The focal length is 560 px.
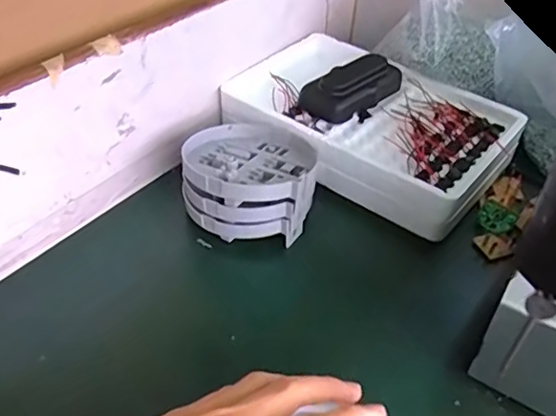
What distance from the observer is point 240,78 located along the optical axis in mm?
537

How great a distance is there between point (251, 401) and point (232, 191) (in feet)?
0.53

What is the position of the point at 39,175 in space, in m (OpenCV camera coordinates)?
(-0.166, -0.023, 0.392)

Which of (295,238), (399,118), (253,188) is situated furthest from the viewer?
(399,118)

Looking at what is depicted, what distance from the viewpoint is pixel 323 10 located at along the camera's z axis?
0.61 meters

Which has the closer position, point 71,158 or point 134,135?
point 71,158

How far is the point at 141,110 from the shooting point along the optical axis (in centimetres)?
44.8

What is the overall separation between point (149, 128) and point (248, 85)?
0.413 feet

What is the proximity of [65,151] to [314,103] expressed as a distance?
0.713ft

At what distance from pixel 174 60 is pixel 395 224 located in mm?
226

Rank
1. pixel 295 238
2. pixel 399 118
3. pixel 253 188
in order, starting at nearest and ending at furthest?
pixel 253 188, pixel 295 238, pixel 399 118

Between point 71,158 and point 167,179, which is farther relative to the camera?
point 167,179

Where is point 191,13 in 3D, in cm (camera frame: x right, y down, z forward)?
(-6.9, -15.6, 45.0)

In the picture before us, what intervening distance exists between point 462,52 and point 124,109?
12.26 inches

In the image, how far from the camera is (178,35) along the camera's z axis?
0.45m

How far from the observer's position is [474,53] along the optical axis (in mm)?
521

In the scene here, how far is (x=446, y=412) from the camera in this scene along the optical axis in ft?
1.12

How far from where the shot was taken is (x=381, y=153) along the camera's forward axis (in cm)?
47.7

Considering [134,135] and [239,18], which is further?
[239,18]

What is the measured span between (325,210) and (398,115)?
0.11 m

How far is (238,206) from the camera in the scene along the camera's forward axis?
0.41 meters

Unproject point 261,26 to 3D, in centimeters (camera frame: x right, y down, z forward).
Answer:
(-1.6, -17.2, 53.3)

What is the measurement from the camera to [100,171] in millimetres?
439
